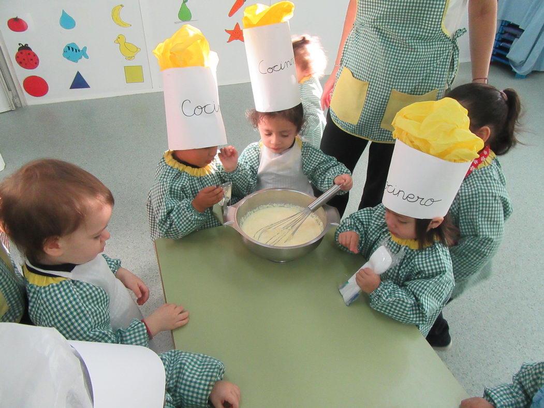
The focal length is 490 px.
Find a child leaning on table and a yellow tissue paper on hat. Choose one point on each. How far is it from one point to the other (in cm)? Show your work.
Child leaning on table: at (415, 212), depth ≈ 118.1 cm
Yellow tissue paper on hat: at (438, 130), depth ≈ 108.5 cm
Gap in the image plane ≈ 18.5 cm
Depth gap = 118.1 − 108.5 = 9.6 cm
Distance = √(gap in the image plane² + depth gap²) = √(18.5² + 9.6²) = 20.8 cm
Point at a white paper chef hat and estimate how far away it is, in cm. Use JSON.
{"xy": [191, 90], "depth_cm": 130.8}
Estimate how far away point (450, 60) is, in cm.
154.2
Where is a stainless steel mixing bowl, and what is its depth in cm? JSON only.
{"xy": [279, 198], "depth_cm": 146.2}
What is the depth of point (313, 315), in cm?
117.6
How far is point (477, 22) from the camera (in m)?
1.529
